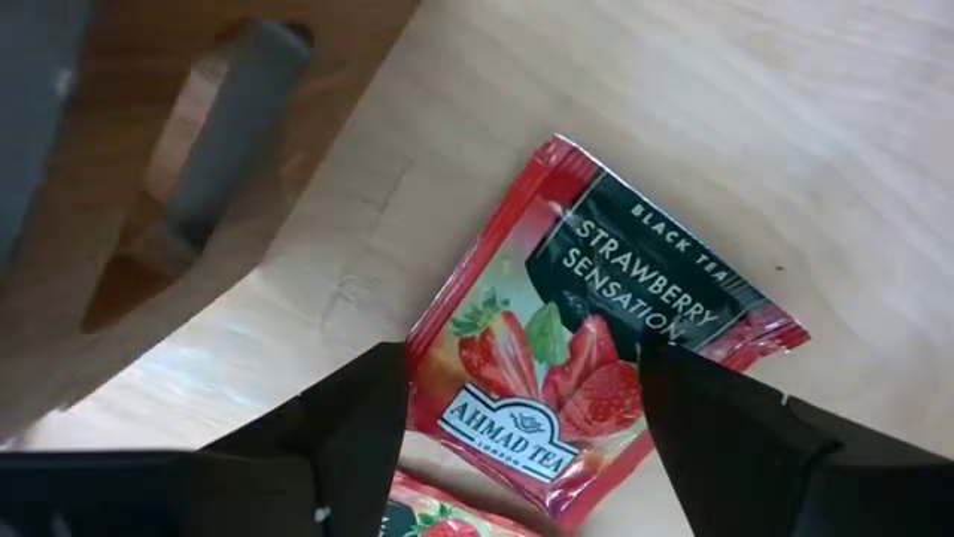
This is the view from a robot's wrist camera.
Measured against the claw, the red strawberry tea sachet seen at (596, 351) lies right.
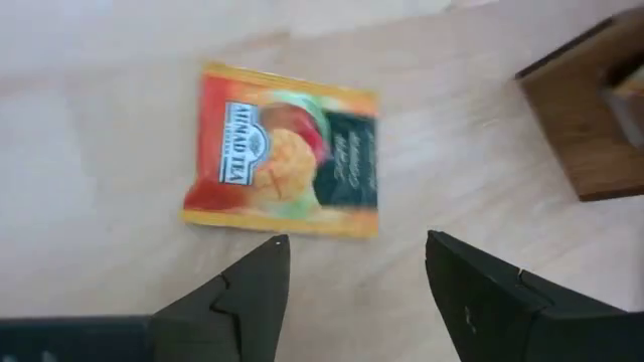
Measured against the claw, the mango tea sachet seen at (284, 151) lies left.
